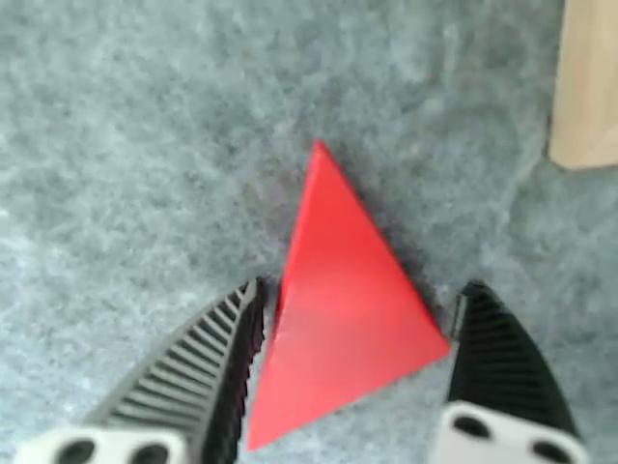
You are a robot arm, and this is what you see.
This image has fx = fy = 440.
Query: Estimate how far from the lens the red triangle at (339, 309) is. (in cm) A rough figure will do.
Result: 12 centimetres
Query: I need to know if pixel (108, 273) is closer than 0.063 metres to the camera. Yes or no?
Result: No
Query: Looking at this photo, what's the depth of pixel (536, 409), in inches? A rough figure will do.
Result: 3 inches
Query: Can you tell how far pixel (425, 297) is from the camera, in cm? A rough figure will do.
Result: 13 centimetres
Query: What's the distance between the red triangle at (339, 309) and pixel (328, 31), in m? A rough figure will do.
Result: 0.07 metres
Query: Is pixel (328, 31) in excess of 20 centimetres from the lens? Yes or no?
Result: No
